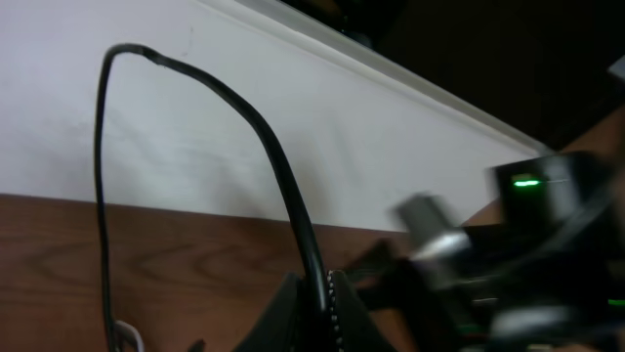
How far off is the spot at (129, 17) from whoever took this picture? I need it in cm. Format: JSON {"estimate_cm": 31.7}
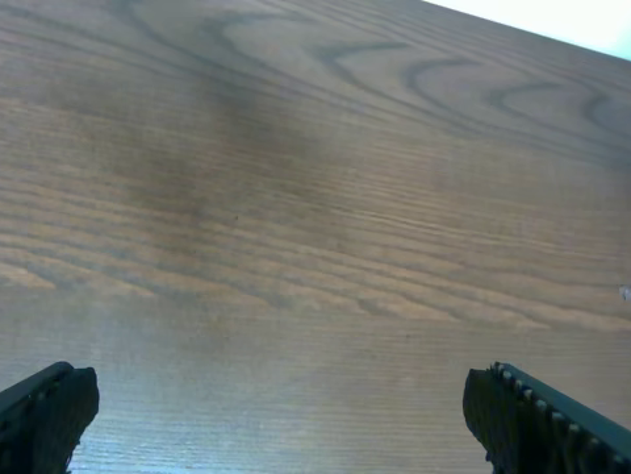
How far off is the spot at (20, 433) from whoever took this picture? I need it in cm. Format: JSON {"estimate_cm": 7.3}
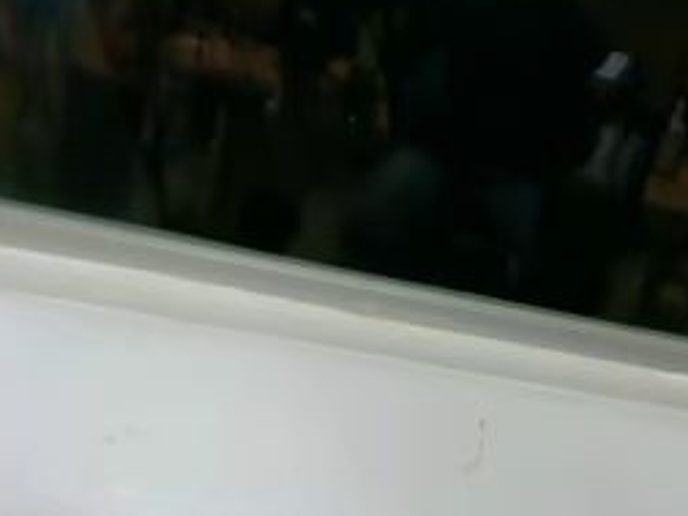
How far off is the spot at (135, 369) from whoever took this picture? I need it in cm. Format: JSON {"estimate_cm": 49.9}
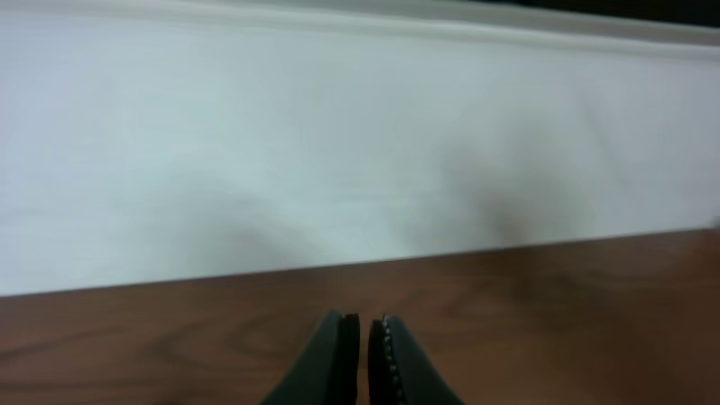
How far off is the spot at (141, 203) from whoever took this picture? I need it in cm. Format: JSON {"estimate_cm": 41.8}
